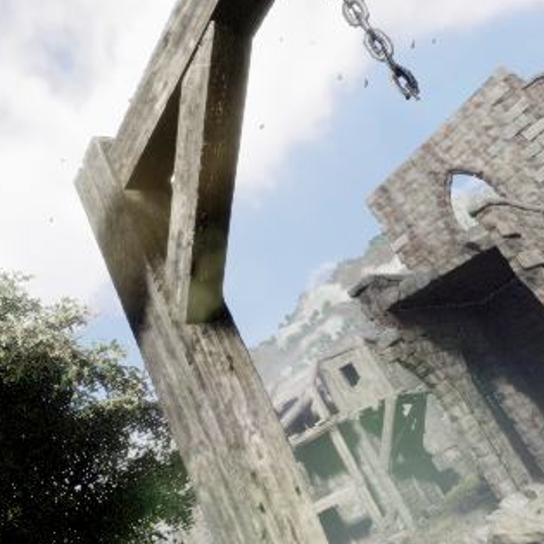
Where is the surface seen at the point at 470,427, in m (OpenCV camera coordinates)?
(4.81, 3.86, 13.48)

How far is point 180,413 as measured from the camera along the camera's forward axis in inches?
77.4

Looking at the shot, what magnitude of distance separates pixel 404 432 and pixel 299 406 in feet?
18.0

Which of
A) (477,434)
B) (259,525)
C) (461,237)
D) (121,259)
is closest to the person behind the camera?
(259,525)

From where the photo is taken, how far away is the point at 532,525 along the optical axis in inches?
353

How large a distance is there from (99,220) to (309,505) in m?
1.43

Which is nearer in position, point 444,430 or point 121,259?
point 121,259

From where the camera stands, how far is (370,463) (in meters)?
23.2

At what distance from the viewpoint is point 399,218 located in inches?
804

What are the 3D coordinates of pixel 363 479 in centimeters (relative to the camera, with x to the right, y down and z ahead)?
(354, 822, 2116)

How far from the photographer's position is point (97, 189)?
2.34 m

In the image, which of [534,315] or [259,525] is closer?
[259,525]

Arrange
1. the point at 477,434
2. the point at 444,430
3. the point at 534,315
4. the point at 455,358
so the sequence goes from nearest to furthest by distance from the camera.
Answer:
the point at 477,434 → the point at 455,358 → the point at 534,315 → the point at 444,430

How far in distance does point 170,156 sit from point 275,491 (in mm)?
1324

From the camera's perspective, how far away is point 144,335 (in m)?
2.13

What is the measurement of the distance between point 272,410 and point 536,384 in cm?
1740

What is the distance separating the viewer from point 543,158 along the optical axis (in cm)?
1724

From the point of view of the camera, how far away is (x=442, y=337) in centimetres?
1530

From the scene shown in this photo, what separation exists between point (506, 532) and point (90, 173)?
9.76 metres

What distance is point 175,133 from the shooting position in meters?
2.12

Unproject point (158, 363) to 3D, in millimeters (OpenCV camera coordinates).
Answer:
(-441, 358, 2062)

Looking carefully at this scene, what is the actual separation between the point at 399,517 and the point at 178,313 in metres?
23.2

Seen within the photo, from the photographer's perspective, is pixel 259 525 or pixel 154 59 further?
pixel 154 59
